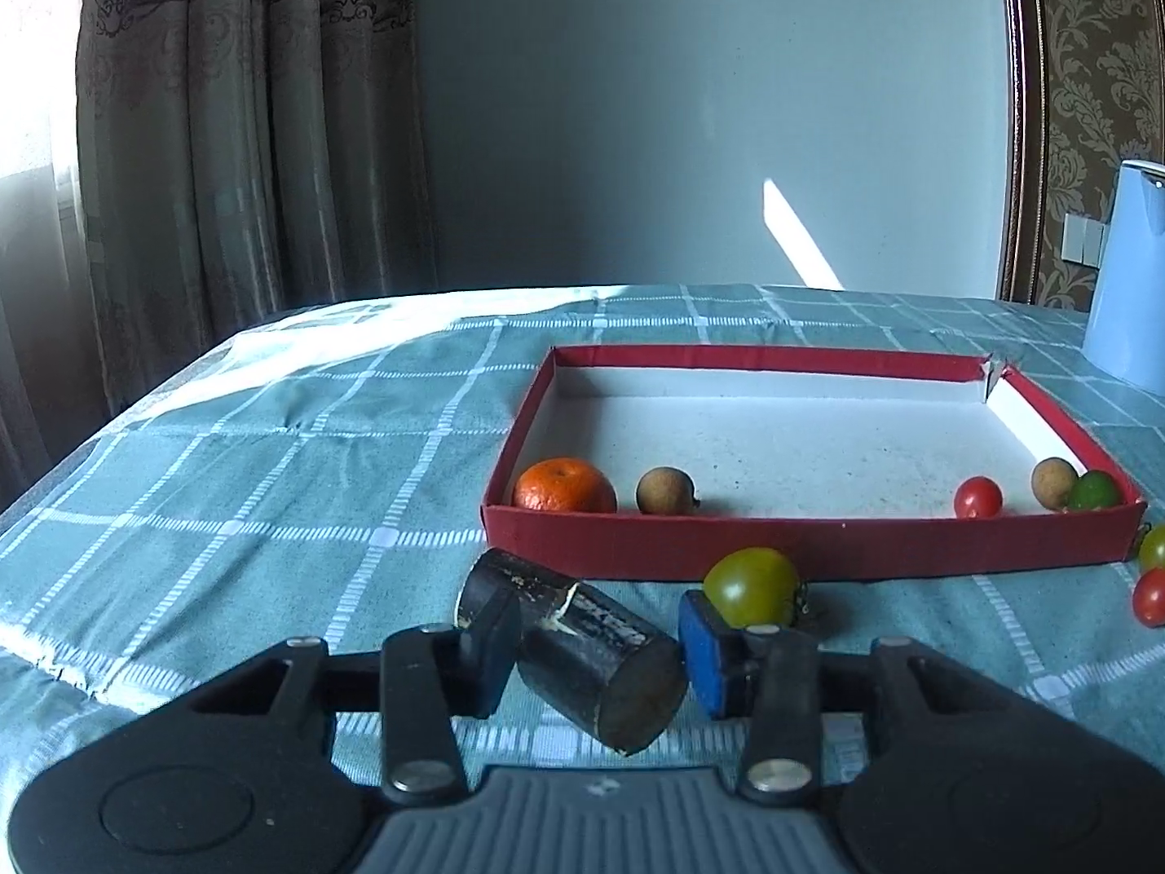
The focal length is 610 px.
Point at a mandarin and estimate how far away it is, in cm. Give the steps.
Pixel: (564, 485)
Endpoints: (515, 485), (611, 485)
Apparent span = 611 - 515 = 96 px
Physical span ≈ 3.9 cm
Depth = focal length × physical span / apparent span = 610 × 3.9 / 96 = 24.8 cm
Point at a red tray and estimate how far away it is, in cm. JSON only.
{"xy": [815, 546], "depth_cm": 21.9}
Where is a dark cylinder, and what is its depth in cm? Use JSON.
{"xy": [587, 664], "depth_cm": 13.2}
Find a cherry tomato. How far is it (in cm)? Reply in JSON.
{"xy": [978, 497], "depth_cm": 24.6}
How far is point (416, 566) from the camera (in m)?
0.250
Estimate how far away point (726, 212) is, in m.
1.119
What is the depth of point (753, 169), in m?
1.064
